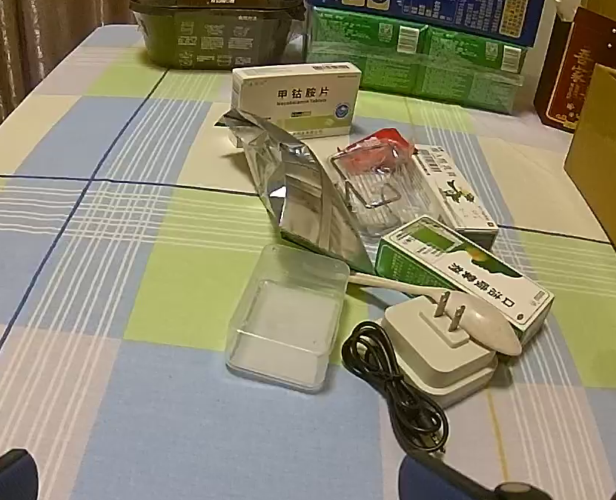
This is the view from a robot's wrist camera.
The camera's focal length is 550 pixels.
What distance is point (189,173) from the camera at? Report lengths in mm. 460mm
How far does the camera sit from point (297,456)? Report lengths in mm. 264mm
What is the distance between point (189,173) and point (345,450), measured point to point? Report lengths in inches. 11.0in
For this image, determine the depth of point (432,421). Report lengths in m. 0.276m
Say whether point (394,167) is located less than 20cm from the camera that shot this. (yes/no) no
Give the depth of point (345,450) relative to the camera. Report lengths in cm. 27.0cm
